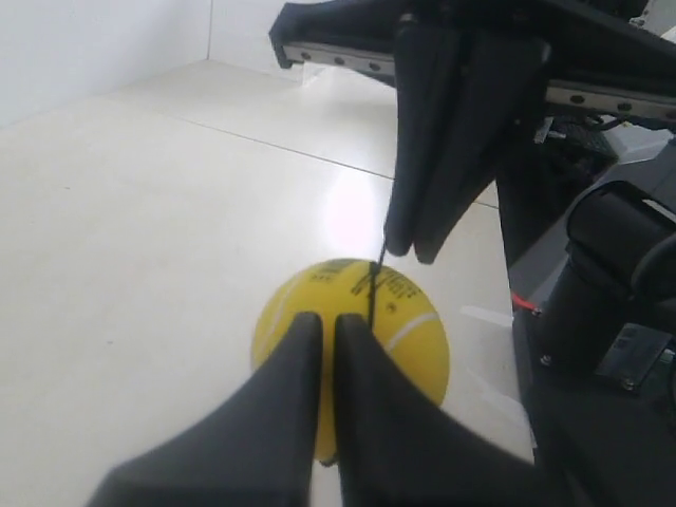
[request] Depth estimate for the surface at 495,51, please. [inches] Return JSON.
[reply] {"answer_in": 5.9}
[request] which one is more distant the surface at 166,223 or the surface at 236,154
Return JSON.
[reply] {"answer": "surface at 236,154"}
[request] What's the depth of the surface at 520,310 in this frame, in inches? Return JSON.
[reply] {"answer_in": 21.8}
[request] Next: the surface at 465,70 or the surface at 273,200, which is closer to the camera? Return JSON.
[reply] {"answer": "surface at 465,70"}
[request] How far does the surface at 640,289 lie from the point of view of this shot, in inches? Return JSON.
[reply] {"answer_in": 15.8}
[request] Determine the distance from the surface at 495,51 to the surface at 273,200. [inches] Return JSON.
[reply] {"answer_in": 22.3}
